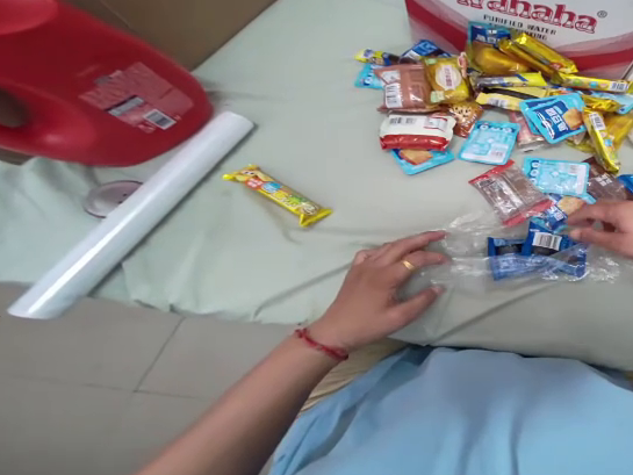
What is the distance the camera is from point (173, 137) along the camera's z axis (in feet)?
1.86

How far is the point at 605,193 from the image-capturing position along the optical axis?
14.29 inches

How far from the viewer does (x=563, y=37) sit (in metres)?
0.36

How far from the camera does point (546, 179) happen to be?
15.65 inches

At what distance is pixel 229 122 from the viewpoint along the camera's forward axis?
0.54 metres

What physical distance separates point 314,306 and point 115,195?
11.04 inches

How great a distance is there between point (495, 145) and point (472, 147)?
32mm

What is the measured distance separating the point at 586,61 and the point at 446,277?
1.436 feet

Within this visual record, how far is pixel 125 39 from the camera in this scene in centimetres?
45.8

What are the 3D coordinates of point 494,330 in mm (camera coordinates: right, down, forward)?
(176, 142, 395)

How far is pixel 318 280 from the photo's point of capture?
18.68 inches

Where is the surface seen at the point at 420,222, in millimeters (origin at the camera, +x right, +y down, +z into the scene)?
(110, -18, 459)

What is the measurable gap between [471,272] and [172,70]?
43.9 cm

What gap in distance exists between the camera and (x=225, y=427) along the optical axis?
1.184 feet

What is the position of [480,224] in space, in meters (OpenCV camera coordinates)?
(0.162, -0.011, 0.396)

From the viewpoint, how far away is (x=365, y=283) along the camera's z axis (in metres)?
0.39

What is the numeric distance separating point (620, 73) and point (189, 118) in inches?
22.59
